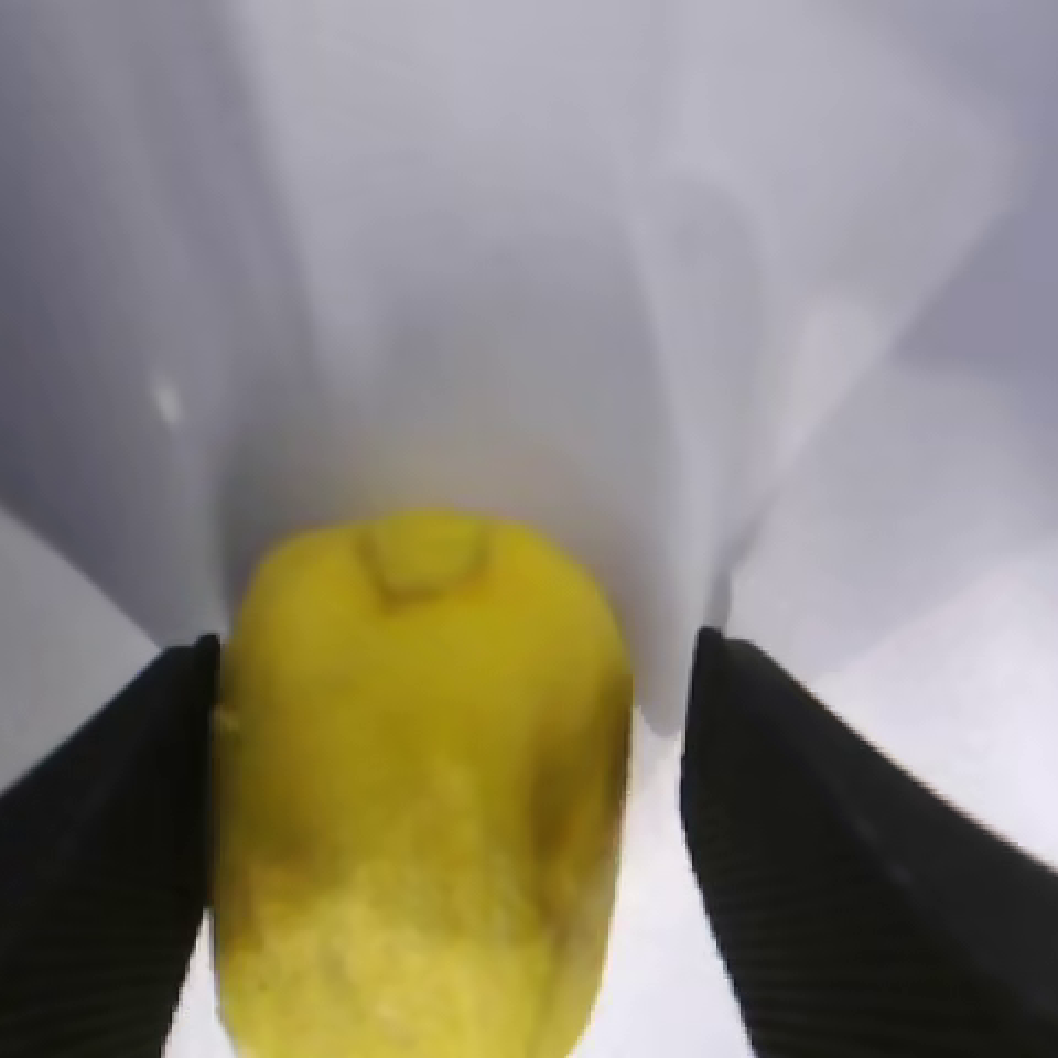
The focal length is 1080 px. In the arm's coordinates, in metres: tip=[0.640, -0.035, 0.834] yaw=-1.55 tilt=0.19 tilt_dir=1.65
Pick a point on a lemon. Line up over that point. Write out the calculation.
Lemon: pixel (422, 721)
Spot straight below the gripper: (448, 715)
Gap right in the picture ≈ 0.000 m
Gap up in the picture ≈ 0.011 m
Picture right, in the arm's axes = (cos(yaw), sin(yaw)) = (cos(-1.55), sin(-1.55)) = (0.021, -1.000)
Picture up, in the arm's axes = (-sin(yaw), cos(yaw)) = (1.000, 0.021)
Move = gap right * picture right + gap up * picture up = 0.000 * (0.021, -1.000) + 0.011 * (1.000, 0.021) = (0.011, 0.000) m
New position = tip + move = (0.640, -0.035) + (0.011, 0.000) = (0.651, -0.035) m
Length of the move = sqrt(0.011^2 + 0.000^2) = 0.011 m
Already lined up (within 0.02 m)? 0.011 < 0.02, so yes
